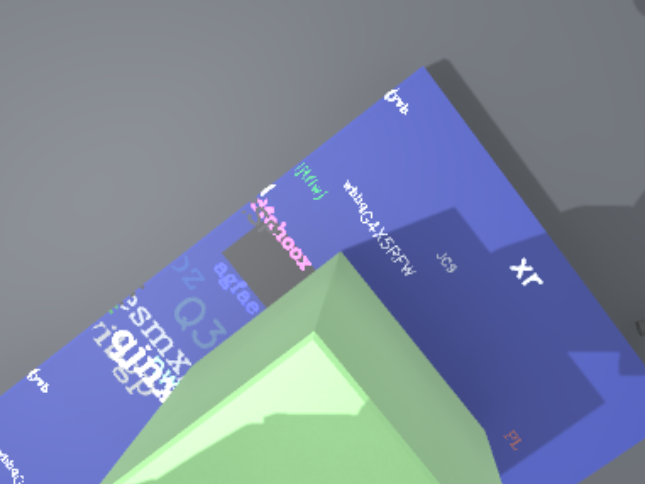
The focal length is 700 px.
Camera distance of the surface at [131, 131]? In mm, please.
229 millimeters
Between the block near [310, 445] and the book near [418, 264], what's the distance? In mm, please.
87 millimeters
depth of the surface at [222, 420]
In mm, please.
134 millimeters
